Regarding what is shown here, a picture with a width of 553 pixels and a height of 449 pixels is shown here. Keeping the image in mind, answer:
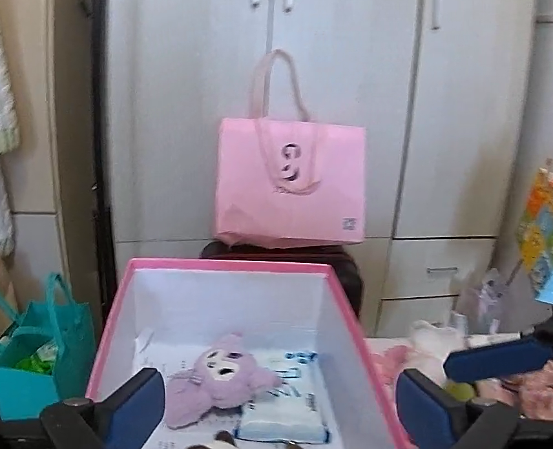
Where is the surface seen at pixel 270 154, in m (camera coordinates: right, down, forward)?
(-0.013, -0.149, 1.022)

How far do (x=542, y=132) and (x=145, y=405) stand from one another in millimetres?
1291

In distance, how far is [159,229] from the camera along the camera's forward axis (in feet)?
3.732

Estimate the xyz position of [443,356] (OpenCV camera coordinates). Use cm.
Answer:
(16.8, 13.0, 45.0)

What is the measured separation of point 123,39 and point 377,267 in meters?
0.859

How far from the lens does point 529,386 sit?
1.445ft

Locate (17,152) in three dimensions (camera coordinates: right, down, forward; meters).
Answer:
(-0.660, -0.196, 1.101)

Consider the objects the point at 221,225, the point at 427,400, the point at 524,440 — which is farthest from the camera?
the point at 221,225

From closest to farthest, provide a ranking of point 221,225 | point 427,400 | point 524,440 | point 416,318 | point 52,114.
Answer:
point 524,440 → point 427,400 → point 221,225 → point 52,114 → point 416,318

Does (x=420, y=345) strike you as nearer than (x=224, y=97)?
Yes

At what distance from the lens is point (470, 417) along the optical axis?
99 millimetres

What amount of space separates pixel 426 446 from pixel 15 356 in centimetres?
108.0

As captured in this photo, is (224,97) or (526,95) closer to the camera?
(224,97)

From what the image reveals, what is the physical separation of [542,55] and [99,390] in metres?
1.307

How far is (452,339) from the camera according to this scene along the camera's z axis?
1.534 feet

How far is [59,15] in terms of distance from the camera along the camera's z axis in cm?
104.6

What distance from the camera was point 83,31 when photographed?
46.93 inches

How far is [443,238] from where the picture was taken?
128.8 centimetres

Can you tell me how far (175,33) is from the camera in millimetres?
976

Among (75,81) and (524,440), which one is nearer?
(524,440)

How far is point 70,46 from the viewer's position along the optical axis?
1133 mm

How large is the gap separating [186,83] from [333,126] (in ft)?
1.099

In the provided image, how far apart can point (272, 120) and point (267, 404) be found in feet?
2.388
